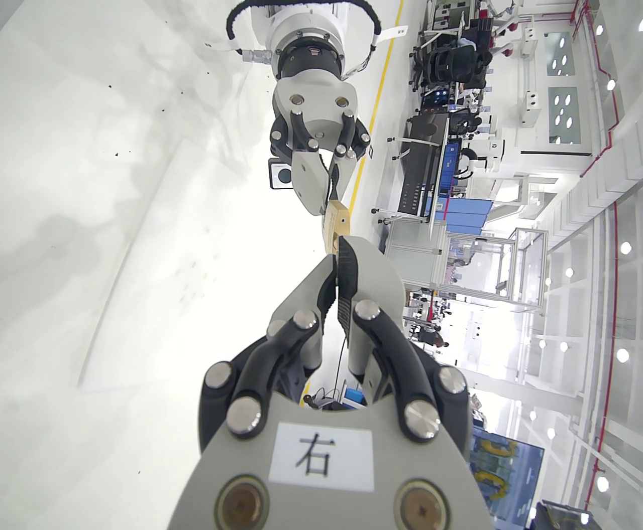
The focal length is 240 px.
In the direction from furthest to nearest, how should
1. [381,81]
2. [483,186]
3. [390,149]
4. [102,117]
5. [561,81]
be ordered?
[483,186], [561,81], [390,149], [381,81], [102,117]

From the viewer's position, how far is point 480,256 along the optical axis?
2.788m

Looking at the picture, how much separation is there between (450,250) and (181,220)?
10.174ft

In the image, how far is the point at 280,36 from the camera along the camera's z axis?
0.825ft

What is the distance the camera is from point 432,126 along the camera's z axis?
3.191 m

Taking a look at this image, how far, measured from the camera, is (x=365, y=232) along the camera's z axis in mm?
2608

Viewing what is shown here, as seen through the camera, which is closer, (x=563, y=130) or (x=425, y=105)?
(x=425, y=105)

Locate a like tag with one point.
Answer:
[322, 456]

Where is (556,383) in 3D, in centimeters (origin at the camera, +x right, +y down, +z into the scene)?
(484.7, 274.0, 446.6)

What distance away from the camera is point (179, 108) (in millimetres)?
279

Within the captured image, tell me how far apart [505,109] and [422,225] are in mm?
6192

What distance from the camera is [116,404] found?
9.88 inches

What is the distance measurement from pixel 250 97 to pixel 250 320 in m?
0.364

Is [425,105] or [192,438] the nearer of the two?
[192,438]

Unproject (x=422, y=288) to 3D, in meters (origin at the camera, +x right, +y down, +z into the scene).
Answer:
(1.233, 0.450, 2.872)

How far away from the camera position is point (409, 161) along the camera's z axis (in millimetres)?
2898

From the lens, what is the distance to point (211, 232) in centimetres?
33.5

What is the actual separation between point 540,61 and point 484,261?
657.9 cm
